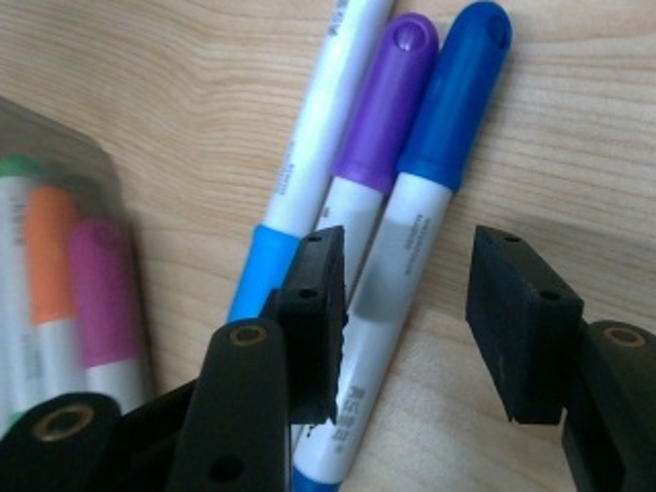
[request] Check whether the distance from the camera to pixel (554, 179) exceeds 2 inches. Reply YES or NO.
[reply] YES
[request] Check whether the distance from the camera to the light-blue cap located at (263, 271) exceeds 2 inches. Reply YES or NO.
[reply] YES
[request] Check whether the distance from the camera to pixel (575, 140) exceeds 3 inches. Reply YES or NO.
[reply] YES
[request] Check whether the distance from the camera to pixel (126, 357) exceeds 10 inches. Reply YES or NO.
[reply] NO
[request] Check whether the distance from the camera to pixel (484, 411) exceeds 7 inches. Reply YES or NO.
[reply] NO
